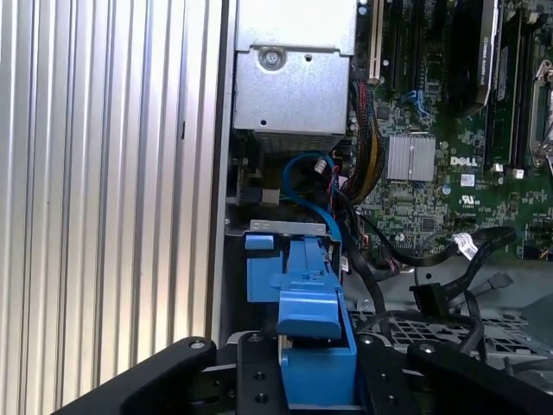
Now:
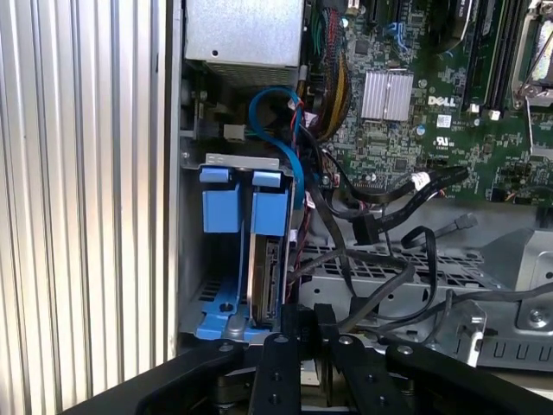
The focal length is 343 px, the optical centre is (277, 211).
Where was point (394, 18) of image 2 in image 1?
[412, 87]
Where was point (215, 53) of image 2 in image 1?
[263, 122]
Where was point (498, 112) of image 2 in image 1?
[521, 171]
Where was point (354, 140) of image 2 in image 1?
[380, 200]
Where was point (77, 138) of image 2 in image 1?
[100, 204]
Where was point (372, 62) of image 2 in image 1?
[394, 126]
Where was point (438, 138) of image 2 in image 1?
[463, 197]
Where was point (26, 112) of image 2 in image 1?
[52, 179]
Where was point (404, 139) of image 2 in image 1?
[430, 199]
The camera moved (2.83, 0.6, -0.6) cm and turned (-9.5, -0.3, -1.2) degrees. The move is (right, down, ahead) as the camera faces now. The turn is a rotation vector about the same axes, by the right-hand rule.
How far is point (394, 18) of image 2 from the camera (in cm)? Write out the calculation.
In image 1: (412, 87)
Lens distortion: small
With the camera's turn undone = (412, 87) rotated by (9.5, 0.3, 1.2) degrees = (428, 21)
Disparity in x = 428 - 394 = 34 px
Pixels from centre = 428 - 277 = 151 px
Depth = (focal length × move right - pixels from centre × move ahead) / disparity = (343 × 2.83 - 151 × (-0.6)) / 34 = (970.69 - (-90.6)) / 34 = 1061.29 / 34 = 31.2 cm
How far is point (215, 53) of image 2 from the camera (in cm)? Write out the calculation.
In image 1: (263, 122)
Lens distortion: small
With the camera's turn undone = (263, 122) rotated by (9.5, 0.3, 1.2) degrees = (267, 58)
Disparity in x = 267 - 215 = 52 px
Pixels from centre = 267 - 277 = -10 px
Depth = (focal length × move right - pixels from centre × move ahead) / disparity = (343 × 2.83 - (-10) × (-0.6)) / 52 = (970.69 - 6) / 52 = 964.69 / 52 = 18.6 cm
